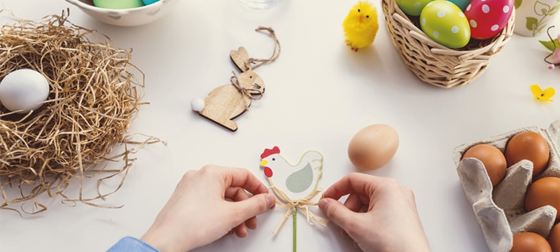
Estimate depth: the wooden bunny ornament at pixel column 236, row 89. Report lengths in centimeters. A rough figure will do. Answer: 84 centimeters
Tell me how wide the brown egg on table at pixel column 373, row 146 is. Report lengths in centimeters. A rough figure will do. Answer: 4 centimeters
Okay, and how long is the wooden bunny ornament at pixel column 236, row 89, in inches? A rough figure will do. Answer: 4 inches
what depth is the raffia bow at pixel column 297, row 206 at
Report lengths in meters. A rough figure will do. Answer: 0.77 meters
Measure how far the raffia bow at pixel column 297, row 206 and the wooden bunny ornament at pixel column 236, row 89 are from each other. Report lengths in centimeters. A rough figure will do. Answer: 15 centimeters
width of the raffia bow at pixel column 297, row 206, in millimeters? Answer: 56 millimeters
